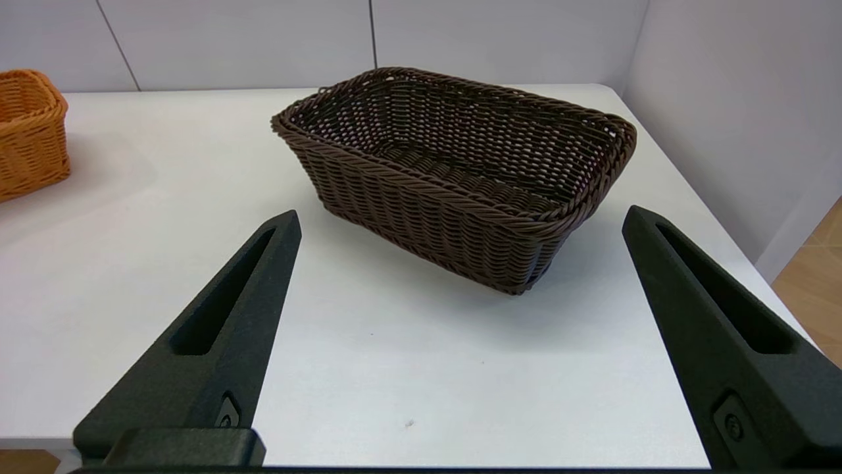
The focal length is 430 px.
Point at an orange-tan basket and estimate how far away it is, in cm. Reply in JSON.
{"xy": [29, 132], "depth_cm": 45.8}
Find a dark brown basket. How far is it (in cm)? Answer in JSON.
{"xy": [454, 164], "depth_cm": 49.1}
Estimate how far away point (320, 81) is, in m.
0.701
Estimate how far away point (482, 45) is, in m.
0.656
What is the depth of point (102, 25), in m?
0.654
